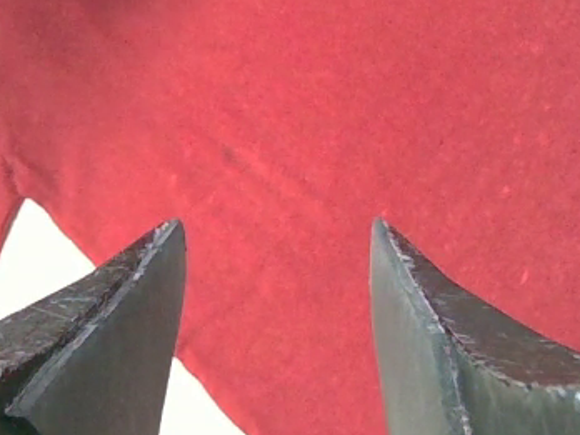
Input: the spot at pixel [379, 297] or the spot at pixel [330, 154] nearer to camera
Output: the spot at pixel [379, 297]
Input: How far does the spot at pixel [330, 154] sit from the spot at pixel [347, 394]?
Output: about 117 mm
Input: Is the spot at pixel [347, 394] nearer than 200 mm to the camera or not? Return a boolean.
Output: false
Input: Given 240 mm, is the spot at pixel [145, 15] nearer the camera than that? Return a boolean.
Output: false
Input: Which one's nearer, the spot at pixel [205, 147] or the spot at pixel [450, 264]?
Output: the spot at pixel [450, 264]
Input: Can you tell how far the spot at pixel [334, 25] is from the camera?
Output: about 322 mm
